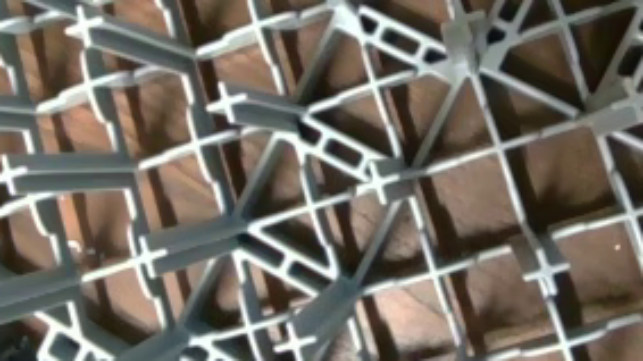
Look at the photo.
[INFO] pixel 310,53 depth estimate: 31.3 cm
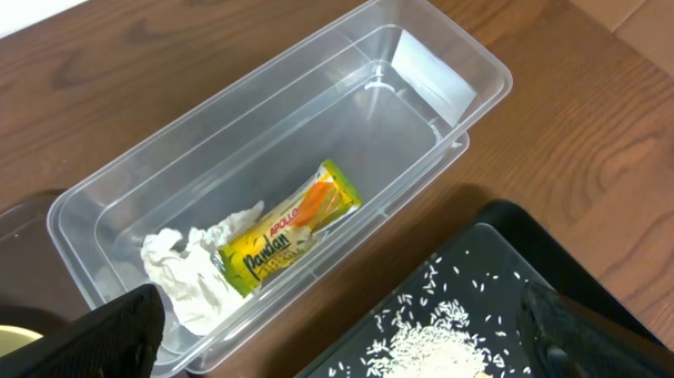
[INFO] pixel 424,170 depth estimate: 28.5 cm
